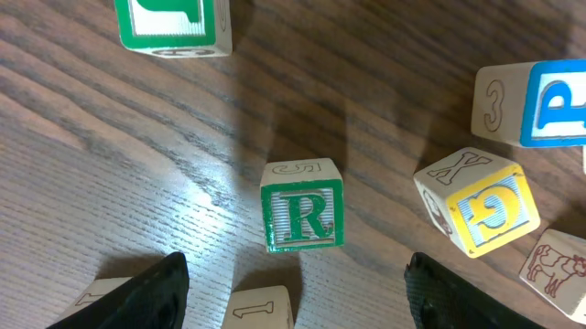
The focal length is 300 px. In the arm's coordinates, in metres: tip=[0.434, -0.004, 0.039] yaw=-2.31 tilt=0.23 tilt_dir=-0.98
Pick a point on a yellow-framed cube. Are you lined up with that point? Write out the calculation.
Yellow-framed cube: at (484, 210)
Spot straight below the gripper: (290, 242)
Error right in the picture ≈ 0.073 m
Error up in the picture ≈ 0.014 m
Picture right, in the arm's axes = (cos(yaw), sin(yaw)) = (cos(-2.31), sin(-2.31)) = (-0.674, -0.739)
Picture up, in the arm's axes = (-sin(yaw), cos(yaw)) = (0.739, -0.674)
Move = error right × picture right + error up × picture up = 0.073 × (-0.674, -0.739) + 0.014 × (0.739, -0.674) = (-0.039, -0.063) m
Target = tip + move = (0.434, -0.004) + (-0.039, -0.063) = (0.395, -0.067) m
Length of the move = √((-0.039)² + (-0.063)²) = 0.074 m
Lined up (within 0.02 m)? 0.074 ≥ 0.02, so no
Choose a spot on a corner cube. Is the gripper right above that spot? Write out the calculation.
Corner cube: at (558, 265)
Spot straight below the gripper: (290, 242)
Error right in the picture ≈ 0.126 m
Error up in the picture ≈ -0.021 m
Picture right, in the arm's axes = (cos(yaw), sin(yaw)) = (cos(-2.31), sin(-2.31)) = (-0.674, -0.739)
Picture up, in the arm's axes = (-sin(yaw), cos(yaw)) = (0.739, -0.674)
Move = error right × picture right + error up × picture up = 0.126 × (-0.674, -0.739) + (-0.021) × (0.739, -0.674) = (-0.100, -0.079) m
Target = tip + move = (0.434, -0.004) + (-0.100, -0.079) = (0.334, -0.083) m
Length of the move = √((-0.100)² + (-0.079)²) = 0.127 m
Lined up (within 0.02 m)? 0.127 ≥ 0.02, so no
